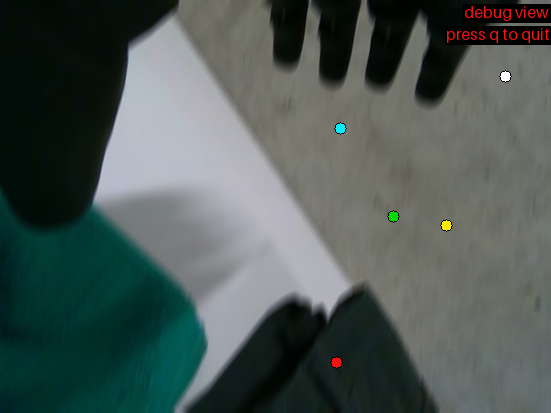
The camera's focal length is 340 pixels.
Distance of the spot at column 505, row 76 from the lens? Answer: Roughly 43.4 centimetres
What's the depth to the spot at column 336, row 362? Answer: Roughly 21.2 centimetres
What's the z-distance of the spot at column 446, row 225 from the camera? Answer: Roughly 48.4 centimetres
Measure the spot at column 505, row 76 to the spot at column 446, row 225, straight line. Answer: Roughly 21.0 centimetres
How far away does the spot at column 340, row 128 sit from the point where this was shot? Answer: Roughly 51.1 centimetres
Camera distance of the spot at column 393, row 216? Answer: Roughly 50.5 centimetres
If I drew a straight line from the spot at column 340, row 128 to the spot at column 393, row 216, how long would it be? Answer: Roughly 15.4 centimetres
